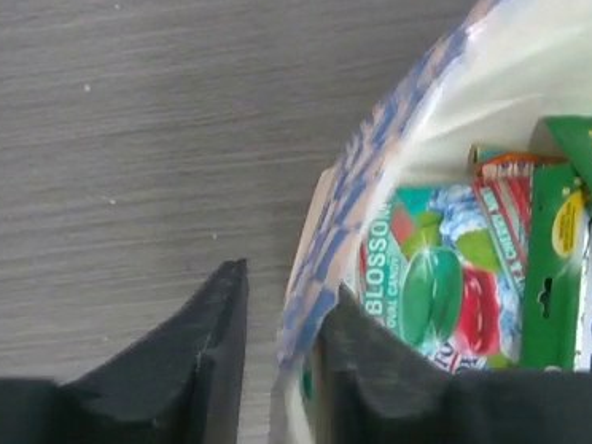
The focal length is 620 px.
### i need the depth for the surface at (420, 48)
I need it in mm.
approx. 374 millimetres

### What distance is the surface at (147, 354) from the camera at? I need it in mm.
approx. 89 millimetres

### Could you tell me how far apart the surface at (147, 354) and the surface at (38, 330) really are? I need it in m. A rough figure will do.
approx. 0.32 metres

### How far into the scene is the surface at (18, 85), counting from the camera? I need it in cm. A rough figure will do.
approx. 38 centimetres

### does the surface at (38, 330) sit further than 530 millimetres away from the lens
no

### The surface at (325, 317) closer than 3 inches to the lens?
no

